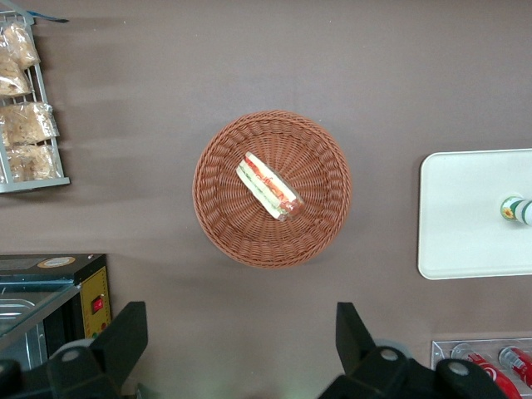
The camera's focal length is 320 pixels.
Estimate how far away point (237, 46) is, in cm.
58.4
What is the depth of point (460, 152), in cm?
61.6
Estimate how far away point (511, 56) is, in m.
0.60
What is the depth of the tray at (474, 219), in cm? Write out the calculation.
Physical span: about 25.5 cm
Opposite edges: (474, 151), (474, 277)
Span in the image = 277 - 151 = 126 px
Depth = focal length * physical span / span in the image = 320 * 25.5 / 126 = 64.8 cm
